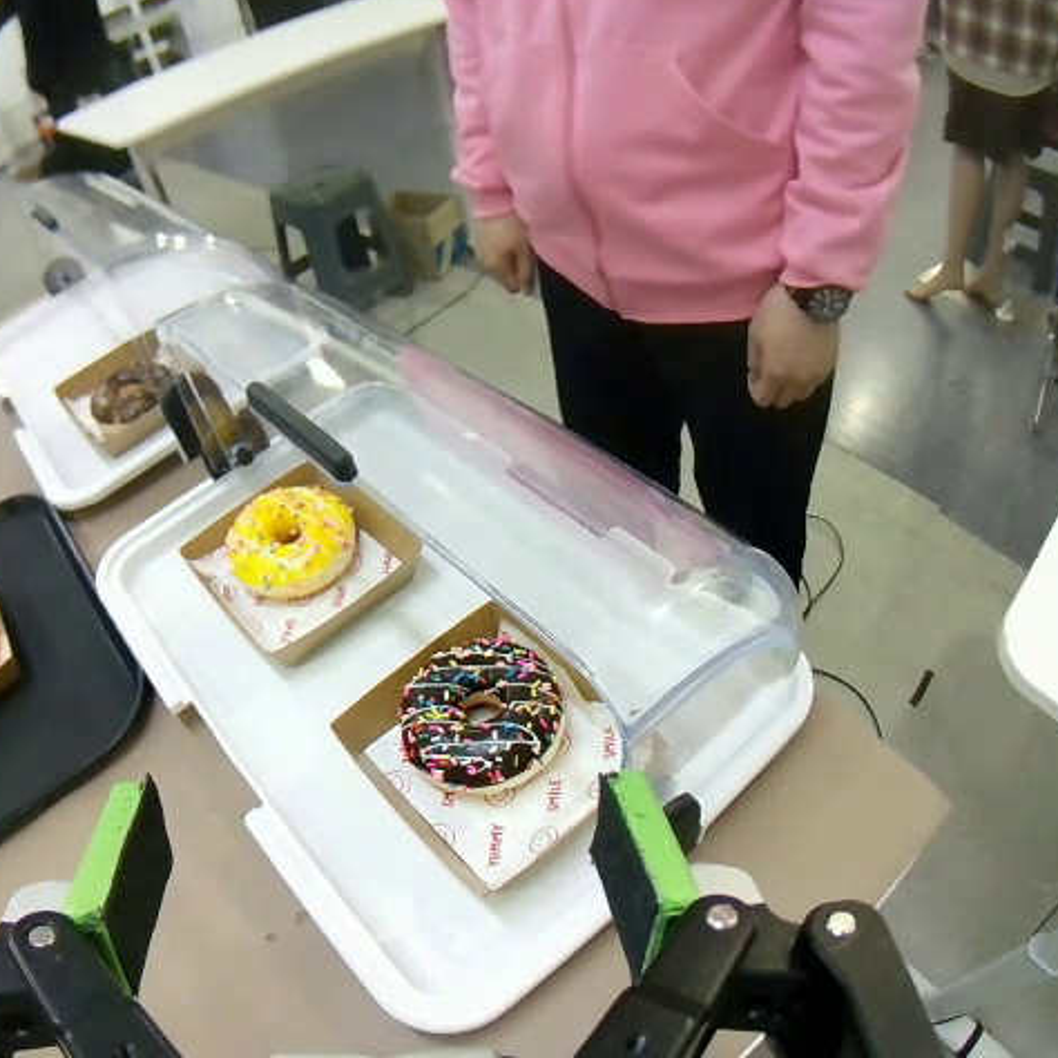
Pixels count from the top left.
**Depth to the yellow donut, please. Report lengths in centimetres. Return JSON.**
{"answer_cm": 58.2}

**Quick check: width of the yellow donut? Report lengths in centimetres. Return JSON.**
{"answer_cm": 9.5}

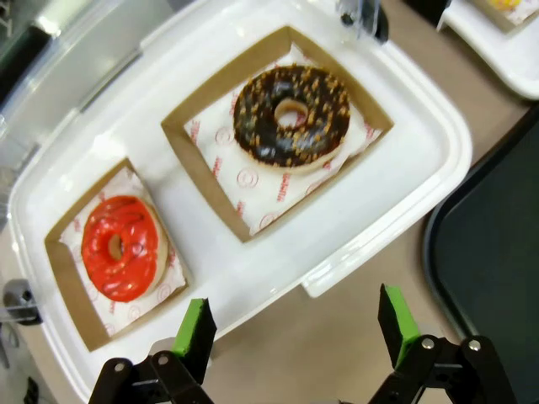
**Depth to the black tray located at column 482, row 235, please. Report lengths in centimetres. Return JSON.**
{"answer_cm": 21.2}

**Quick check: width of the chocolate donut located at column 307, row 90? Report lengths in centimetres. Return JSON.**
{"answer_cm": 8.8}

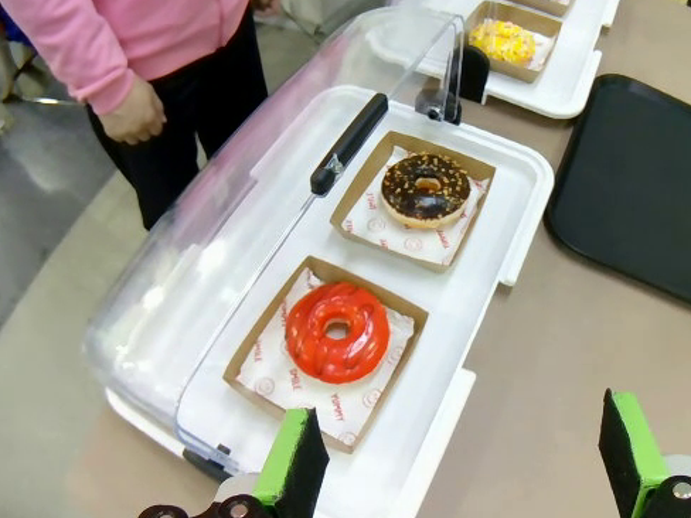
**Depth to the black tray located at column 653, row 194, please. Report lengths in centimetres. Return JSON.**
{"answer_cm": 59.3}

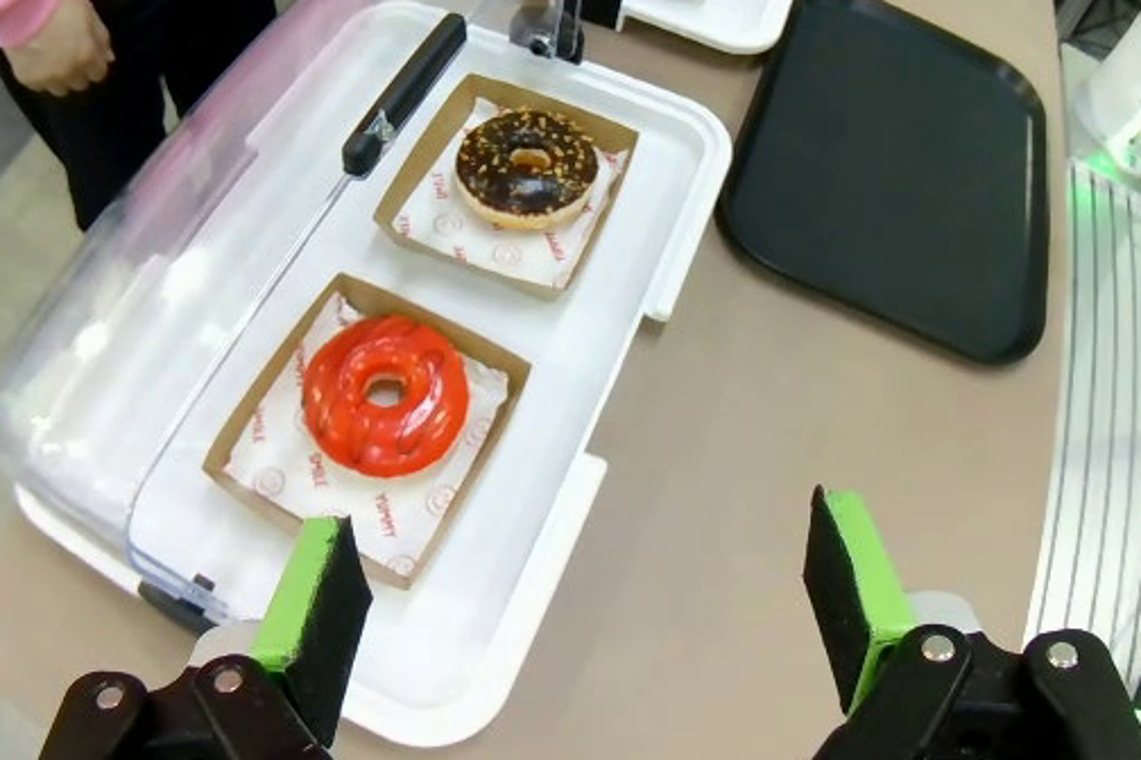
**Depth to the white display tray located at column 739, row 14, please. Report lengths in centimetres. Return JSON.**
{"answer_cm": 66.4}

